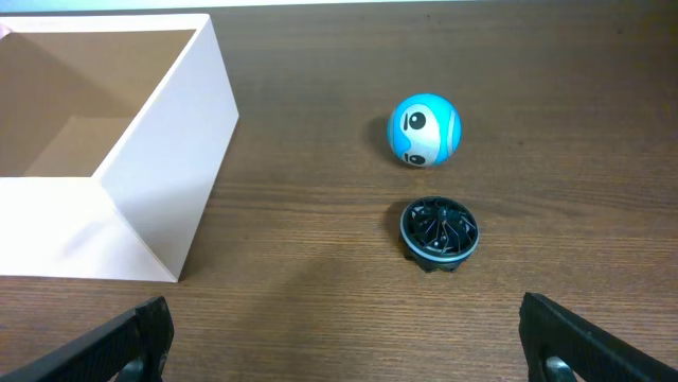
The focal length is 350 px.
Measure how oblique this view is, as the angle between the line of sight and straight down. 41 degrees
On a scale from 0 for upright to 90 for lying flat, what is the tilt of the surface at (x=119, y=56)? 0 degrees
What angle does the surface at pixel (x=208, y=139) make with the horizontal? 90 degrees
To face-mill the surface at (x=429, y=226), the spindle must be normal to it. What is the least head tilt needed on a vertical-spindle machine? 8 degrees
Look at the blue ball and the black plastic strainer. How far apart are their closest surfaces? 0.04 m
